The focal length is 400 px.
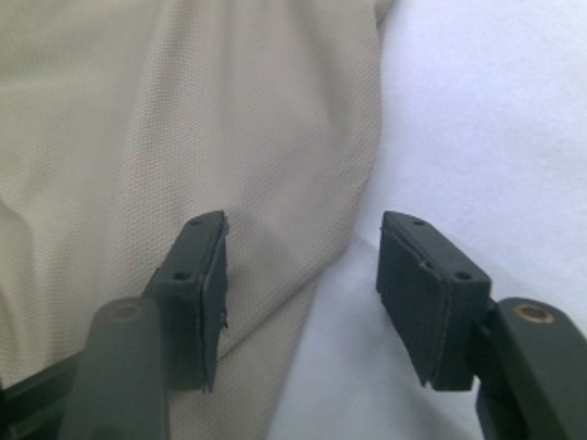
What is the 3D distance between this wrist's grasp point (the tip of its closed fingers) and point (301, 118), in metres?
0.041

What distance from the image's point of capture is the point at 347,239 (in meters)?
0.110

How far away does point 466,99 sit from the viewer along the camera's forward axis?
0.485ft

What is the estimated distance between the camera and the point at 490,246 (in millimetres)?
127

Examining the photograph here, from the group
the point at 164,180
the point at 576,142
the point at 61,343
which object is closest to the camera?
the point at 61,343

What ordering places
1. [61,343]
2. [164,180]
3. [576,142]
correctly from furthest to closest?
[576,142]
[164,180]
[61,343]

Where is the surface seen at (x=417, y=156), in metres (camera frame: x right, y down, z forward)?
(0.042, -0.022, 0.139)

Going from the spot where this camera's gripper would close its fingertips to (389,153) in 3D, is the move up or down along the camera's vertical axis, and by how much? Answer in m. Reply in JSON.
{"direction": "up", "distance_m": 0.028}

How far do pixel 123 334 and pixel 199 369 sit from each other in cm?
1.7

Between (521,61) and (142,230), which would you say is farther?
(521,61)

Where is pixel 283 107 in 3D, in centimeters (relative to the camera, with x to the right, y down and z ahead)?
(-0.3, -3.7, 12.9)

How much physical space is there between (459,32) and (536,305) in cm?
12.8

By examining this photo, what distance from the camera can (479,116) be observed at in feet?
0.473

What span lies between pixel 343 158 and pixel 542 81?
0.274 feet

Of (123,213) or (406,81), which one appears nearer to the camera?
(123,213)

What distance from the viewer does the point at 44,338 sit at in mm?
89

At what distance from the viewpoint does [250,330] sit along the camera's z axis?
9.5 cm

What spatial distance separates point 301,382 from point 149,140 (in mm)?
80

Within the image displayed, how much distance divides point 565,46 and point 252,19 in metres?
0.117

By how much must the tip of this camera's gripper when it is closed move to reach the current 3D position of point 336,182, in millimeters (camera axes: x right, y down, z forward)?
(11, -17, 2)

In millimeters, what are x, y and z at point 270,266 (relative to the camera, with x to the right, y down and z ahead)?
(-6, 12, 99)

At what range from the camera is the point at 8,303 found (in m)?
0.090

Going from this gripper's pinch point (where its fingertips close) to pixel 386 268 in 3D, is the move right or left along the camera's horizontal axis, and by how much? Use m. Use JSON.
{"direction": "right", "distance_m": 0.021}

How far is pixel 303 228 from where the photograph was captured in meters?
0.105

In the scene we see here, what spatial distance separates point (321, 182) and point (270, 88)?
4.2 cm

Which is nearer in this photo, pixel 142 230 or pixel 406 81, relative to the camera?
pixel 142 230

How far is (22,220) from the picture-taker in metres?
0.107
